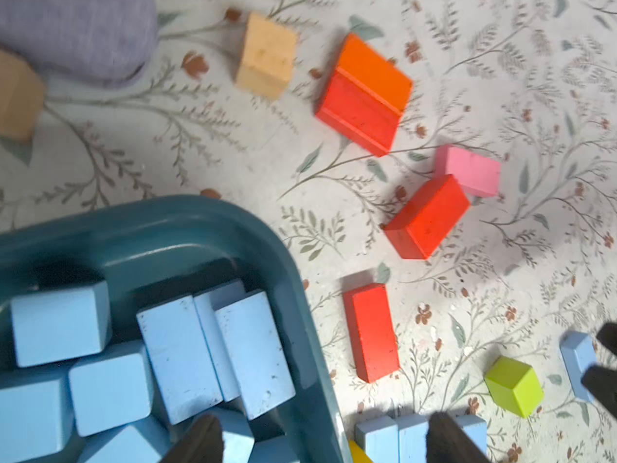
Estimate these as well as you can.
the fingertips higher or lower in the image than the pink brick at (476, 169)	lower
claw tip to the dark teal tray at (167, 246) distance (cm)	13.7
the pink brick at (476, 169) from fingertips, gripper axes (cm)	right by 11.6, up by 2.0, forward by 19.6
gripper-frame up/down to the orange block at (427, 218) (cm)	up by 0.1
